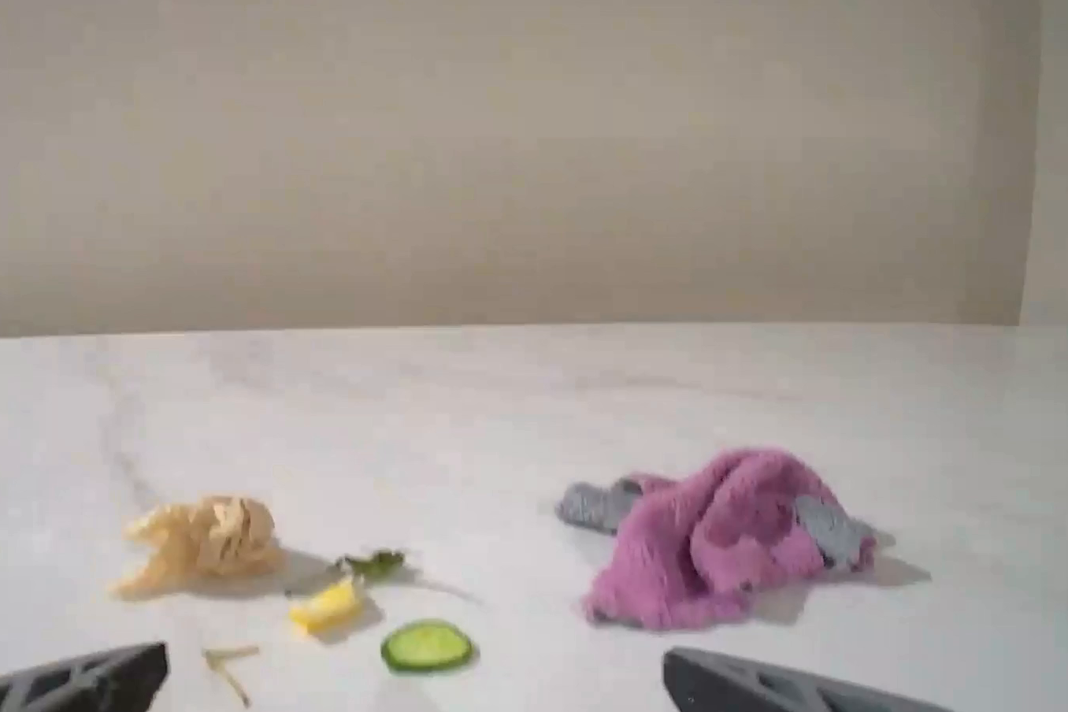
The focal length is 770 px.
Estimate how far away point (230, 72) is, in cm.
100.5
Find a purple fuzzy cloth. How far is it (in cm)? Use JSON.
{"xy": [706, 541], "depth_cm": 29.5}
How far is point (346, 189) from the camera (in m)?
1.046
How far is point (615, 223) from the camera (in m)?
1.046
